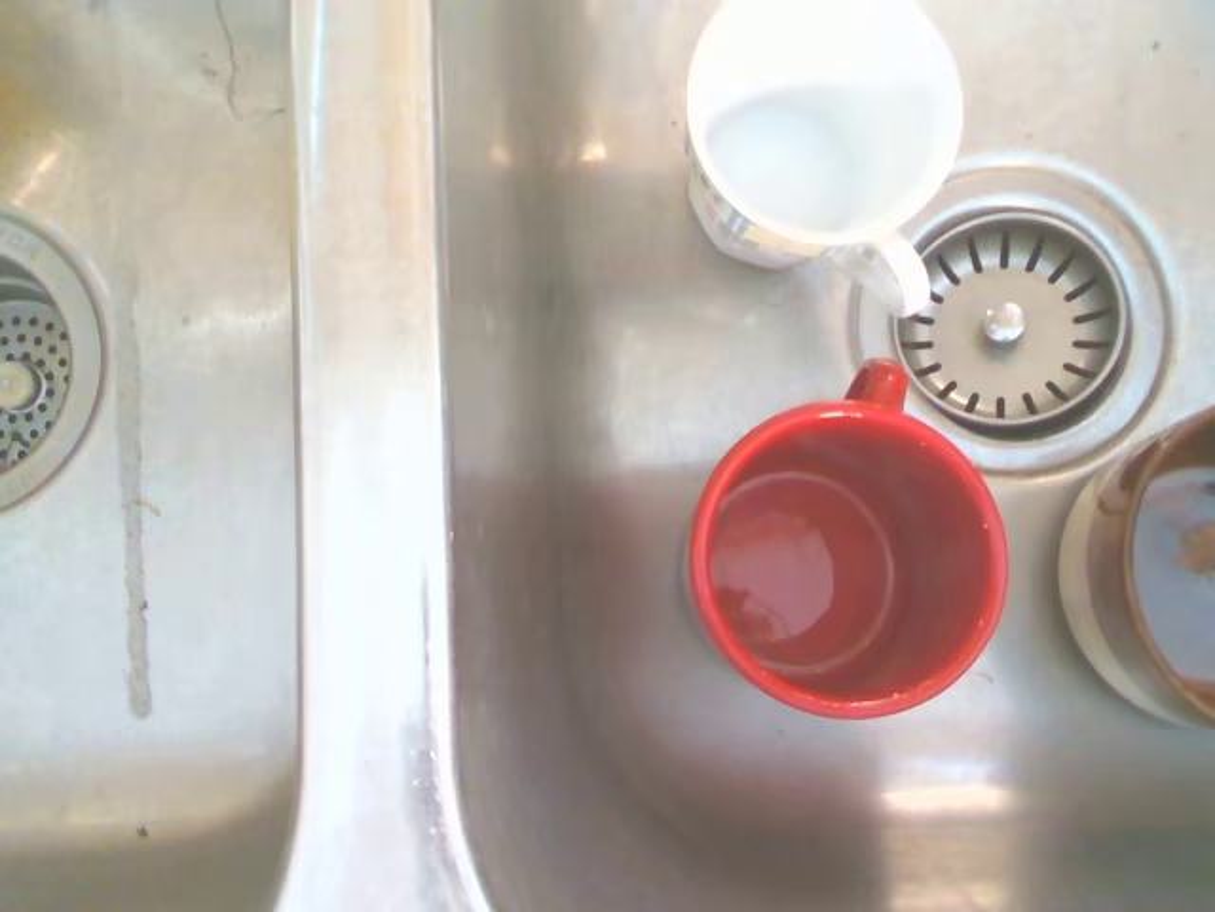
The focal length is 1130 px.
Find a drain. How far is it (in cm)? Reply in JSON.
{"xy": [1007, 323], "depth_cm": 43.4}
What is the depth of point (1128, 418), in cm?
43.1
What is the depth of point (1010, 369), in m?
0.43
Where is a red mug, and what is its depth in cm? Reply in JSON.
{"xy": [847, 559], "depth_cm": 42.2}
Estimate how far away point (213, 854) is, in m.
0.42
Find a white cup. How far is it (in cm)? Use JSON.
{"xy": [822, 128], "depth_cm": 41.6}
